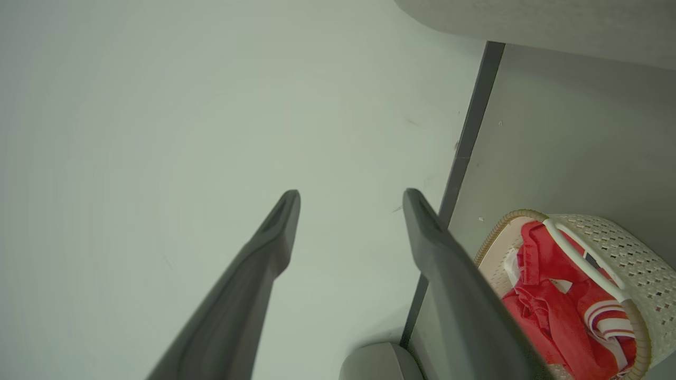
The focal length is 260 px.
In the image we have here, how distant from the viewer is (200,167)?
550mm

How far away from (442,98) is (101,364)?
1414 millimetres

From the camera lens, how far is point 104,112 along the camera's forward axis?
449 millimetres

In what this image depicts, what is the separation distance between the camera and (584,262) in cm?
26.8

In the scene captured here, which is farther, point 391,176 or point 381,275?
point 381,275

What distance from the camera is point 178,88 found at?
0.454 m

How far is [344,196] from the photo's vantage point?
0.666 meters

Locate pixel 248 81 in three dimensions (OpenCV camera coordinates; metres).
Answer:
(-0.164, -0.196, 0.472)

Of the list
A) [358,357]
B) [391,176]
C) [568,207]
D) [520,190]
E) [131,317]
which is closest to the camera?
[568,207]

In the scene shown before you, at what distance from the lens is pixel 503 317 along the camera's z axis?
6.0 centimetres

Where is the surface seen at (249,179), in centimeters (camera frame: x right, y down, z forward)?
(-20.1, -2.3, 58.8)

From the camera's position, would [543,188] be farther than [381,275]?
No

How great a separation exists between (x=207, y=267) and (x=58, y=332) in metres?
0.561

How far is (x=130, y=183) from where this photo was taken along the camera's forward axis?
0.537 metres

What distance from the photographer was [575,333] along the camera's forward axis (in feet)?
1.096

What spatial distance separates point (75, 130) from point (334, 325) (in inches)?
38.24

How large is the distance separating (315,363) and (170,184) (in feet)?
3.453

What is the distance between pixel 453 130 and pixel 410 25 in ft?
0.846

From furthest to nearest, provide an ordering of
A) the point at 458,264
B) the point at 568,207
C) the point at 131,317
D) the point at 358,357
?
the point at 358,357
the point at 131,317
the point at 568,207
the point at 458,264

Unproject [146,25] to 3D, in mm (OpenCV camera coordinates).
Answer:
(-301, -257, 392)

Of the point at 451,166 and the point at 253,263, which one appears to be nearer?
the point at 253,263

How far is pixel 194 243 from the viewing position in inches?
26.08

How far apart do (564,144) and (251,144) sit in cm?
57.0
